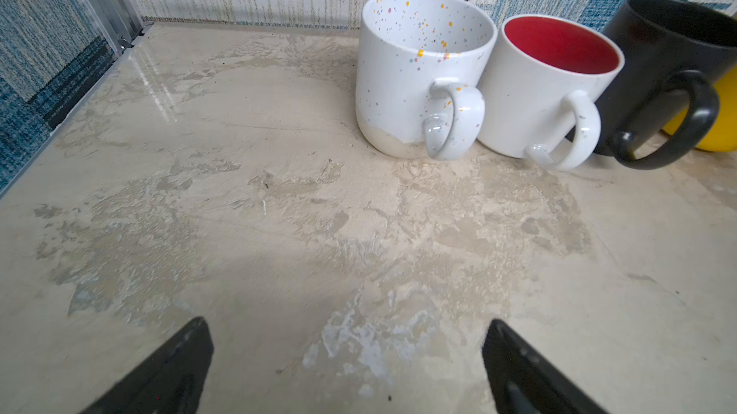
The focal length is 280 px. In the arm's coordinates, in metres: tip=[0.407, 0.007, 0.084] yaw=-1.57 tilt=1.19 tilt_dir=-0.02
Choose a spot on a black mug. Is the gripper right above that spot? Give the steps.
Black mug: pixel (638, 100)
Where the gripper would land: (343, 372)
Offset right in the picture: about 0.224 m
Offset up in the picture: about 0.154 m
Picture right, in the arm's axes = (cos(yaw), sin(yaw)) = (cos(-1.57), sin(-1.57)) = (0.001, -1.000)
Picture up, in the arm's axes = (-sin(yaw), cos(yaw)) = (1.000, 0.001)
Move = offset right * picture right + offset up * picture up = 0.224 * (0.001, -1.000) + 0.154 * (1.000, 0.001) = (0.154, -0.224) m
Target = tip + move = (0.407, 0.007) + (0.154, -0.224) = (0.561, -0.217) m
Length of the move = sqrt(0.154^2 + (-0.224)^2) = 0.272 m
Lined up (within 0.02 m)? 0.272 >= 0.02, so no
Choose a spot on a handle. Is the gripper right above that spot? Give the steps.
Handle: pixel (575, 102)
Where the gripper would land: (343, 372)
Offset right in the picture: about 0.150 m
Offset up in the picture: about 0.128 m
Picture right, in the arm's axes = (cos(yaw), sin(yaw)) = (cos(-1.57), sin(-1.57)) = (0.001, -1.000)
Picture up, in the arm's axes = (-sin(yaw), cos(yaw)) = (1.000, 0.001)
Move = offset right * picture right + offset up * picture up = 0.150 * (0.001, -1.000) + 0.128 * (1.000, 0.001) = (0.128, -0.150) m
Target = tip + move = (0.407, 0.007) + (0.128, -0.150) = (0.535, -0.143) m
Length of the move = sqrt(0.128^2 + (-0.150)^2) = 0.197 m
Lined up (within 0.02 m)? 0.197 >= 0.02, so no
